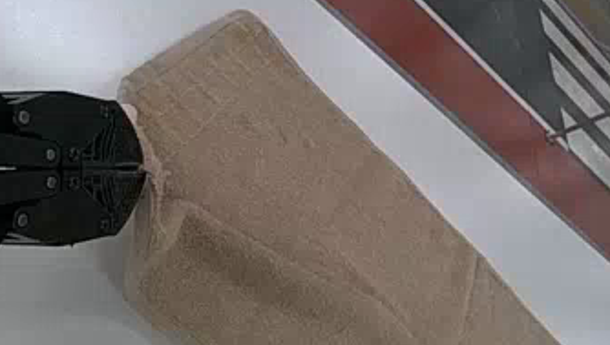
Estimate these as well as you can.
Depth of the surface at <512, 254> from the viewer?
Answer: Roughly 0.56 metres
Which of the surface at <417, 62> and the surface at <546, 121> is at the front, depth-wise?
Answer: The surface at <417, 62>
Guess how far the surface at <408, 42> is from the lens.
Answer: Roughly 2.52 metres
the surface at <360, 24> or the surface at <282, 249> nearer to camera
Answer: The surface at <282, 249>
In this picture, how far from the camera is the surface at <309, 260>?
Answer: Roughly 0.34 metres
how far away is the surface at <360, 24> from the surface at <546, 121>
Answer: Roughly 2.13 metres
how far between the surface at <417, 62> and the surface at <309, 260>
Answer: Roughly 2.36 metres
